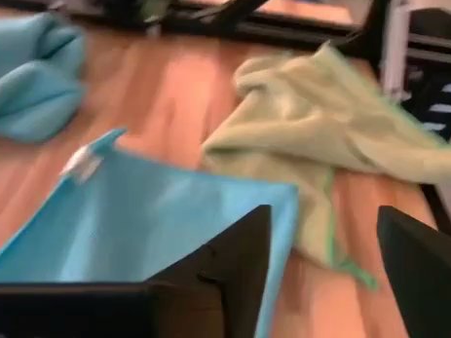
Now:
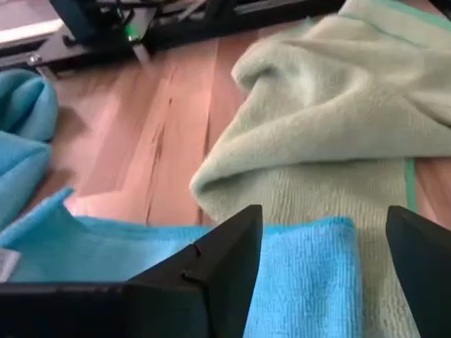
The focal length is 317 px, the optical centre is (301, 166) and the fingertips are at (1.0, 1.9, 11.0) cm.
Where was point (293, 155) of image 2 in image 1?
[269, 147]
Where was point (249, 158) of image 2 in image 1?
[242, 142]
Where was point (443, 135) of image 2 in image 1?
[354, 158]
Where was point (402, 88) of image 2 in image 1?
[339, 124]
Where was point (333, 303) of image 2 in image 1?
[281, 227]
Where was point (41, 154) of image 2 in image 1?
[78, 93]
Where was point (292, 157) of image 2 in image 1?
[268, 148]
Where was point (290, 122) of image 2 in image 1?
[270, 127]
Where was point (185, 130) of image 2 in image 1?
[191, 105]
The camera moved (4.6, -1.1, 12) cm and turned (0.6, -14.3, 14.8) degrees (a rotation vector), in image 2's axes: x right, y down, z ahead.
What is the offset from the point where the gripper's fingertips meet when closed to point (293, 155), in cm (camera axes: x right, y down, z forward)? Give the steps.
Match in image 1: (269, 147)
Lens distortion: small
Corrected for the turn = (269, 147) rotated by (-0.6, 14.3, -14.8) degrees = (344, 149)
Disparity in x = 344 - 293 = 51 px
Pixels from centre = 344 - 301 = 43 px
Depth = (focal length × move right - pixels from centre × move ahead) / disparity = (317 × 4.6 - 43 × 12) / 51 = (1458.2 - 516) / 51 = 942.2 / 51 = 18.5 cm
Right of the camera = (x - centre x) × depth / focal length = (293 - 301) × 18.5 / 317 = -0.5 cm
Down from the camera = (y - centre y) × depth / focal length = (155 - 166) × 18.5 / 317 = -0.6 cm
Offset = (right, down, depth) - fingertips = (-0.5, -0.6, 18.5) - (1.0, 1.9, 11.0) = (-1.5, -2.5, 7.5) cm
Between the fingers? no
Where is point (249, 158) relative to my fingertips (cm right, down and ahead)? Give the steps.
Match in image 1: (242, 142)
Lens distortion: small
Corrected for the turn = (242, 142) rotated by (-0.6, 14.3, -14.8) degrees = (317, 151)
Disparity in x = 317 - 249 = 68 px
Pixels from centre = 317 - 301 = 16 px
Depth = (focal length × move right - pixels from centre × move ahead) / disparity = (317 × 4.6 - 16 × 12) / 68 = (1458.2 - 192) / 68 = 1266.2 / 68 = 18.6 cm
Right of the camera = (x - centre x) × depth / focal length = (249 - 301) × 18.6 / 317 = -3.1 cm
Down from the camera = (y - centre y) × depth / focal length = (158 - 166) × 18.6 / 317 = -0.5 cm
Offset = (right, down, depth) - fingertips = (-3.1, -0.5, 18.6) - (1.0, 1.9, 11.0) = (-4.1, -2.4, 7.6) cm
Between the fingers? no
